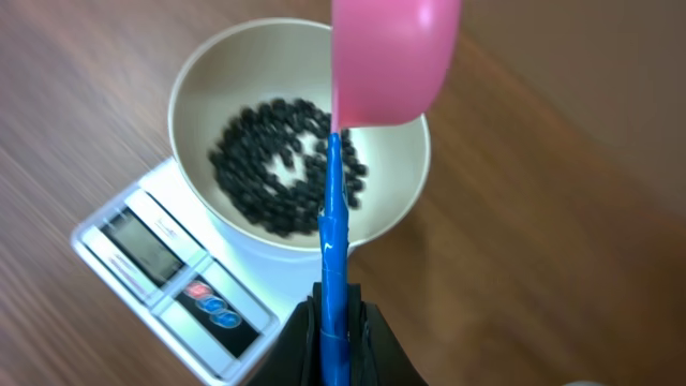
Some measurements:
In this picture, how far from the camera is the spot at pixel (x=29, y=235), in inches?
Estimated at 9.8 inches.
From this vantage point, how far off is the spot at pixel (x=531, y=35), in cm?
Somewhere near 40.7 centimeters.
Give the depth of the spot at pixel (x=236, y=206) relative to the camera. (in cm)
I'd estimate 24.8 centimeters.
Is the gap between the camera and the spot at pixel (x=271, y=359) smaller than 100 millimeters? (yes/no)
yes
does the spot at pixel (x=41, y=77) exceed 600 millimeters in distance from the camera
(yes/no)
no
